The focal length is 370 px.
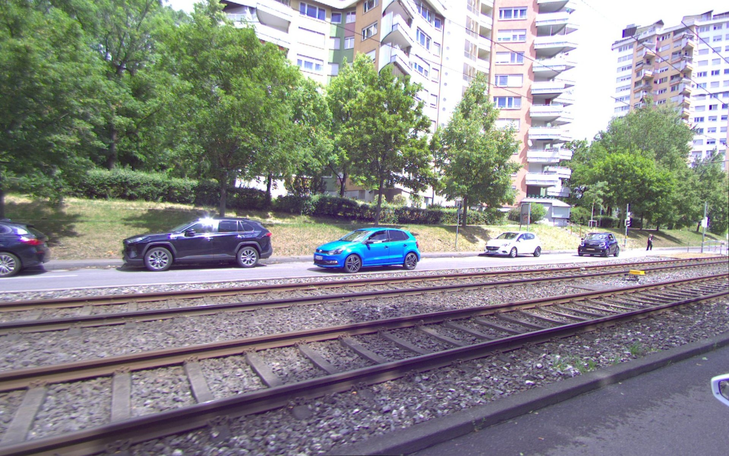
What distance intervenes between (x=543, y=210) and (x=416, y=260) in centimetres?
3691

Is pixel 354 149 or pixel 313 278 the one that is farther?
pixel 354 149

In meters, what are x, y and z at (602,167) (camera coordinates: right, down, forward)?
(27.49, -7.13, 43.72)

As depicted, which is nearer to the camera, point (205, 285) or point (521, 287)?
point (205, 285)

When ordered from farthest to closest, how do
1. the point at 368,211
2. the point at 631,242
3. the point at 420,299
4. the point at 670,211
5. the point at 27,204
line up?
the point at 670,211 → the point at 631,242 → the point at 368,211 → the point at 27,204 → the point at 420,299

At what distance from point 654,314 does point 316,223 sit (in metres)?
16.4

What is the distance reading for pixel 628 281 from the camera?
1175cm

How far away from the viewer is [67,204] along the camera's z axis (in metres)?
18.7

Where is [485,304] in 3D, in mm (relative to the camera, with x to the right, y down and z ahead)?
(2242, 1337, 7080)

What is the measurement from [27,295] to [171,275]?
319cm

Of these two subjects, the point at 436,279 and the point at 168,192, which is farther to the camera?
the point at 168,192

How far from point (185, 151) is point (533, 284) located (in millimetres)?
13337

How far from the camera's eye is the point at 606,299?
8.69 meters

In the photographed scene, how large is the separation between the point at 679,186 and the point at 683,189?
58cm

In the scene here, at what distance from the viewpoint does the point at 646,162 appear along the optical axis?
138ft

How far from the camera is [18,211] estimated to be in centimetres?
1707

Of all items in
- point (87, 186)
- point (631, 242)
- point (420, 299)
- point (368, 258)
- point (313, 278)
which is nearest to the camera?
point (420, 299)

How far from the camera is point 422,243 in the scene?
45.2ft

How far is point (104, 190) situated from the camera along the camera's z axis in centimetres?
2072

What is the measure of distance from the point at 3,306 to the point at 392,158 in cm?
1756

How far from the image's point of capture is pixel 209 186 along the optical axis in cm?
2314

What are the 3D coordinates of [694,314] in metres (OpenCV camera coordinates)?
(6.03, 1.48, 6.89)

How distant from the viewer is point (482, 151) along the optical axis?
26804 millimetres
